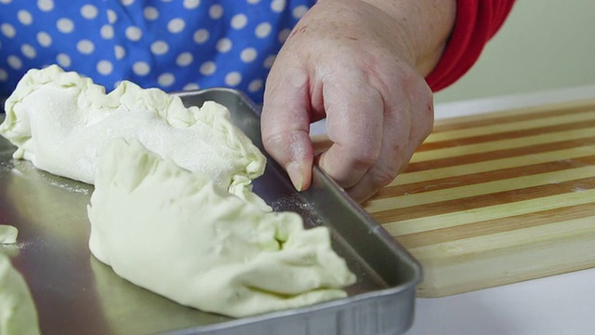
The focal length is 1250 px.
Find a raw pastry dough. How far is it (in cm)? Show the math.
Pixel: (205, 240)
Opposite edges: (92, 195), (345, 294)
Apparent size = sqrt((345 - 92)**2 + (294 - 195)**2) = 272 px
Real size ~ 13.5 cm
Distance from the camera = focal length * real size / apparent size = 1250 * 13.5 / 272 = 62.0 cm
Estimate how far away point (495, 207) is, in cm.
81.4
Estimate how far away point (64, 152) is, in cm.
77.3
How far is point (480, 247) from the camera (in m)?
0.750
